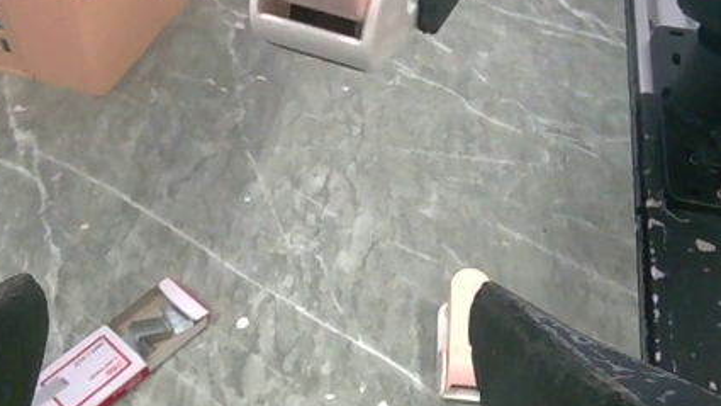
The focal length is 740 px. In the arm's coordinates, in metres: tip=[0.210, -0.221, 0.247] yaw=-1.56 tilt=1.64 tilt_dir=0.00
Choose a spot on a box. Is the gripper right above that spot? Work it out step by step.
Box: pixel (134, 342)
Where the gripper would land: below the picture
Gap right in the picture ≈ -0.091 m
Gap up in the picture ≈ 0.140 m
Picture right, in the arm's axes = (cos(yaw), sin(yaw)) = (cos(-1.56), sin(-1.56)) = (0.011, -1.000)
Picture up, in the arm's axes = (-sin(yaw), cos(yaw)) = (1.000, 0.011)
Move = gap right · picture right + gap up · picture up = -0.091 · (0.011, -1.000) + 0.140 · (1.000, 0.011) = (0.139, 0.093) m
Goal = tip + move = (0.210, -0.221) + (0.139, 0.093) = (0.349, -0.128) m
Length of the move = √(0.139² + 0.093²) = 0.167 m
Lined up (within 0.02 m)? 0.167 ≥ 0.02, so no
